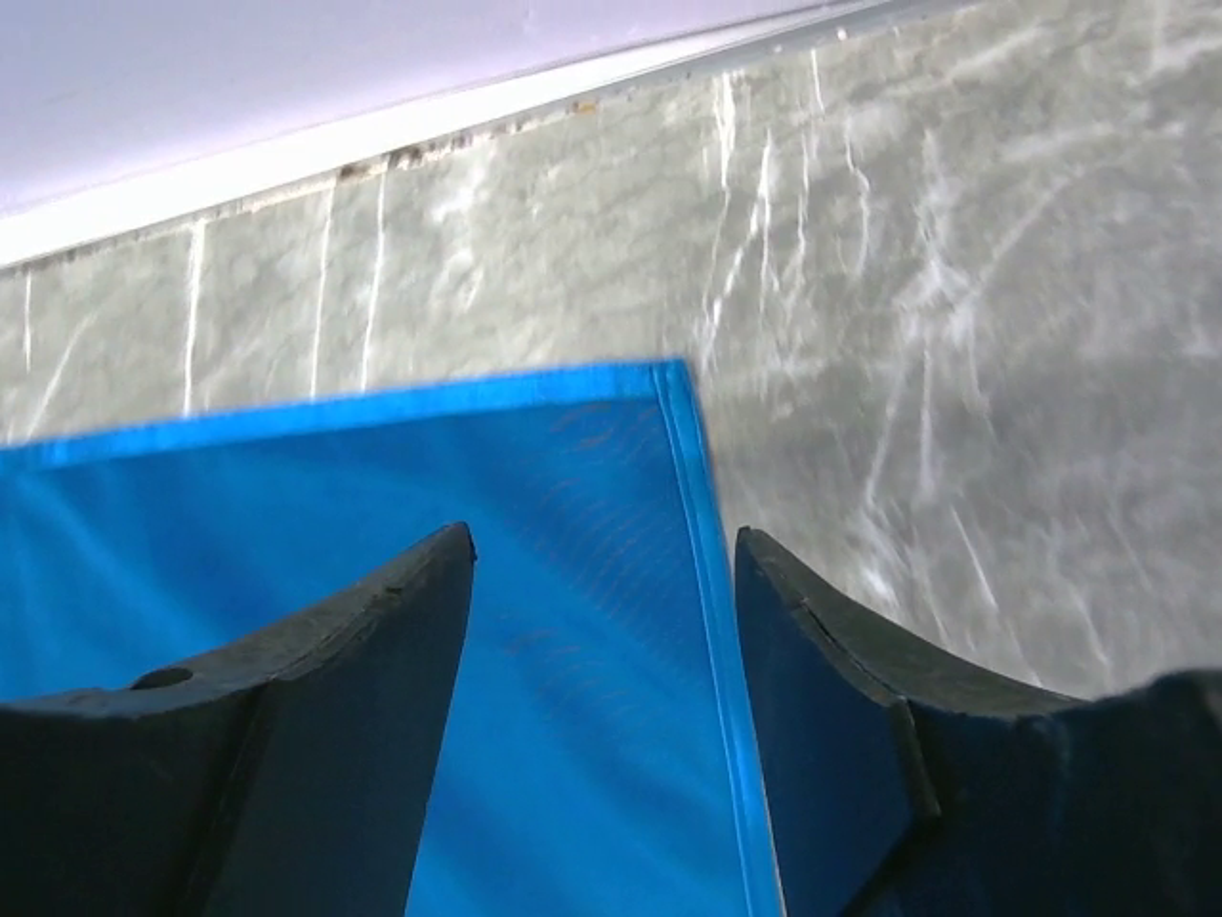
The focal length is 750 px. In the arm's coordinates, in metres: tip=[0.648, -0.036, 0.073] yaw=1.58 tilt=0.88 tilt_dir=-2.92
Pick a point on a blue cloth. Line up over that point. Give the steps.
Blue cloth: at (596, 791)
Where the gripper would land: (655, 520)
Error right in the image ≈ -0.018 m
Error up in the image ≈ -0.076 m
Image right, in the arm's axes = (cos(yaw), sin(yaw)) = (cos(1.58), sin(1.58)) = (-0.009, 1.000)
Image up, in the arm's axes = (-sin(yaw), cos(yaw)) = (-1.000, -0.009)
Move = error right × image right + error up × image up = -0.018 × (-0.009, 1.000) + (-0.076) × (-1.000, -0.009) = (0.076, -0.017) m
Target = tip + move = (0.648, -0.036) + (0.076, -0.017) = (0.724, -0.053) m
Distance to move = √(0.076² + (-0.017)²) = 0.078 m
Lined up to begin with (within 0.02 m)? 0.078 ≥ 0.02, so no
